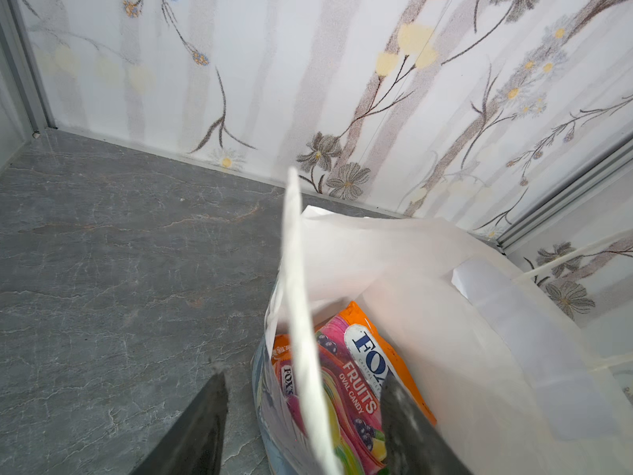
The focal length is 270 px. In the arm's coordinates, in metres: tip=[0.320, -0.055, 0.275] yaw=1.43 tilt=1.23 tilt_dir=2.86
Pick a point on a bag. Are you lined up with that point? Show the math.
Bag: at (526, 399)
Spot straight below the gripper: (205, 459)
Error right in the picture ≈ 0.204 m
Error up in the picture ≈ 0.021 m
Picture right, in the arm's axes = (cos(yaw), sin(yaw)) = (cos(1.43), sin(1.43)) = (0.140, 0.990)
Picture up, in the arm's axes = (-sin(yaw), cos(yaw)) = (-0.990, 0.140)
Move = error right × picture right + error up × picture up = 0.204 × (0.140, 0.990) + 0.021 × (-0.990, 0.140) = (0.008, 0.205) m
New position = tip + move = (0.320, -0.055) + (0.008, 0.205) = (0.328, 0.150) m
Length of the move = √(0.008² + 0.205²) = 0.205 m
Lined up (within 0.02 m)? 0.205 ≥ 0.02, so no
